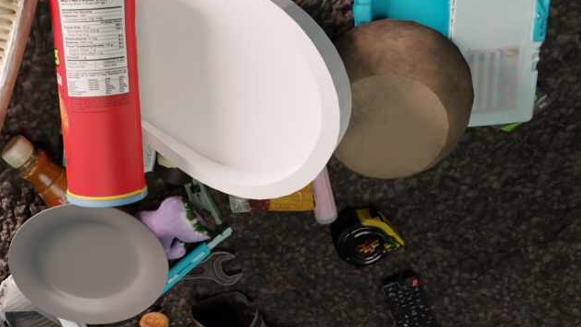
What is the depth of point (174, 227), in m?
0.946
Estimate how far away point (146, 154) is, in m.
0.869
